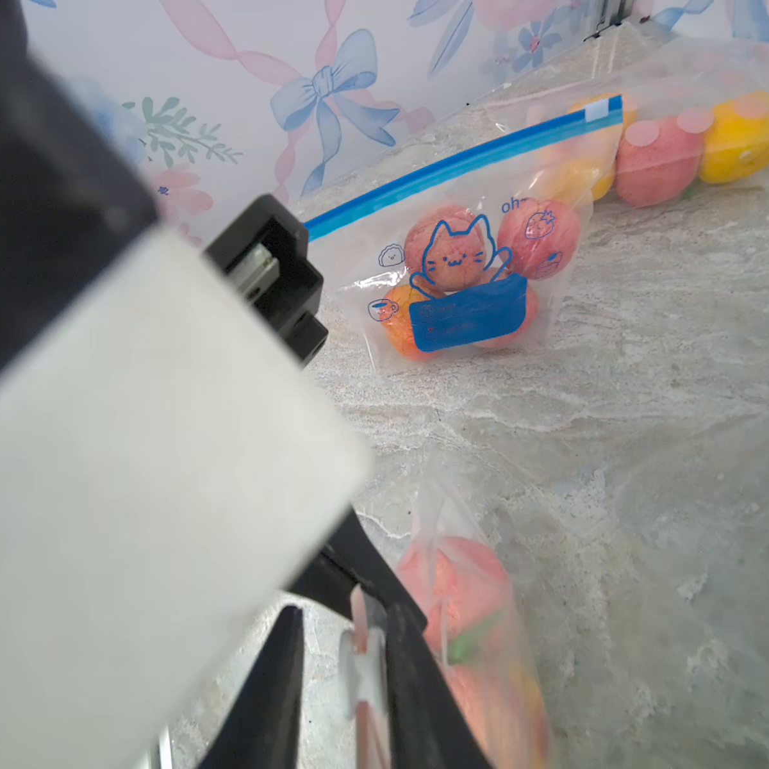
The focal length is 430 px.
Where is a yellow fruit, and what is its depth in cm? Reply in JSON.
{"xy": [749, 137], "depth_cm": 34.6}
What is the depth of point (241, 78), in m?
0.496
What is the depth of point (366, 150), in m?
0.610
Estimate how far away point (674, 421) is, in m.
0.323
